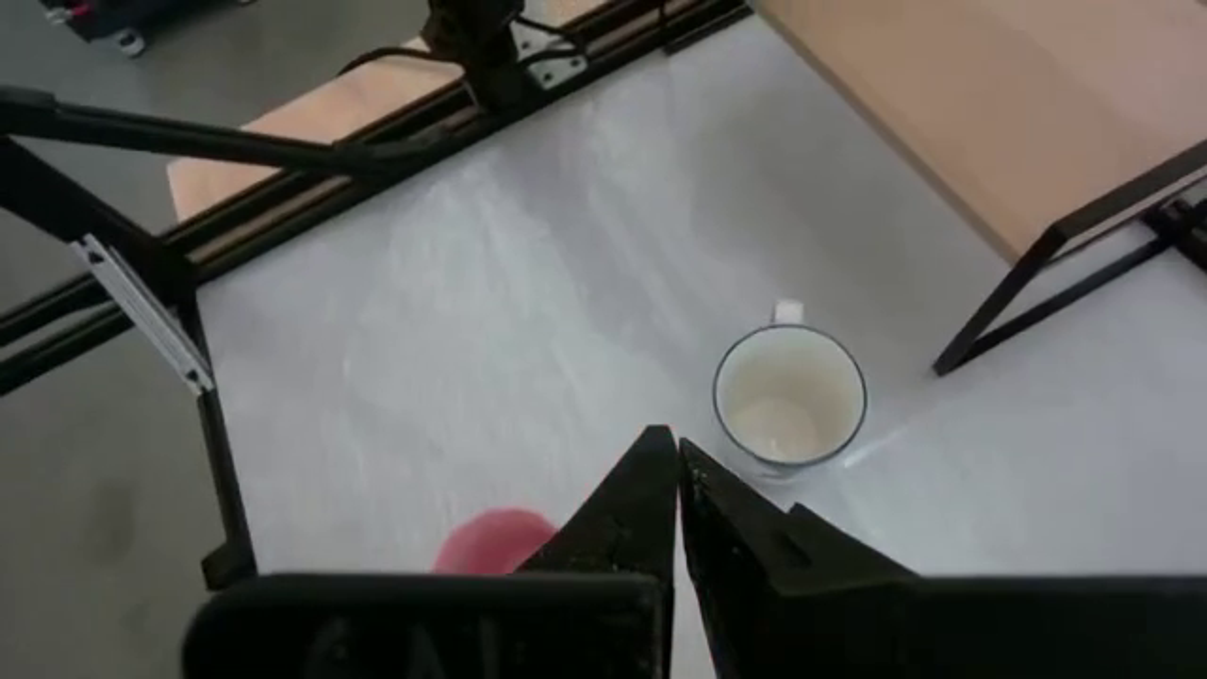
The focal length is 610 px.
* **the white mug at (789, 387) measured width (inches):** 3
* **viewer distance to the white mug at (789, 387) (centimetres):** 35
